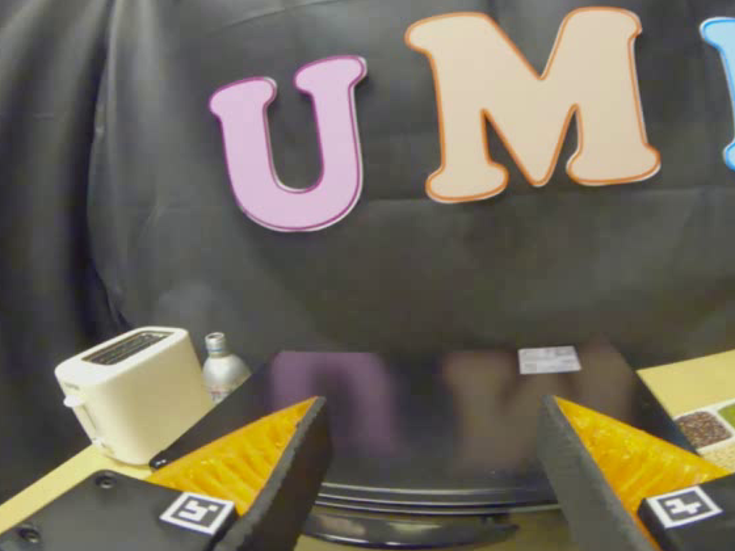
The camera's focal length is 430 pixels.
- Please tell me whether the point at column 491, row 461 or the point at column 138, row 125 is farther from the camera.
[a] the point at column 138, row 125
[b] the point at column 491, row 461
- [a] the point at column 138, row 125
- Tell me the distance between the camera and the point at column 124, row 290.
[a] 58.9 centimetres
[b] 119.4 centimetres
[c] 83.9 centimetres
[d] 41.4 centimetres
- [c] 83.9 centimetres
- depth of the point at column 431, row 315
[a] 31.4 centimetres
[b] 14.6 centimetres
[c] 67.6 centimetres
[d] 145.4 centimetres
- [c] 67.6 centimetres
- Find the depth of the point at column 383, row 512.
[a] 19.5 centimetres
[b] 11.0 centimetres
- [a] 19.5 centimetres
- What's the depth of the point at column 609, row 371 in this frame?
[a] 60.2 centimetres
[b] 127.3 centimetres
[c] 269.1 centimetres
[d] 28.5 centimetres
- [d] 28.5 centimetres
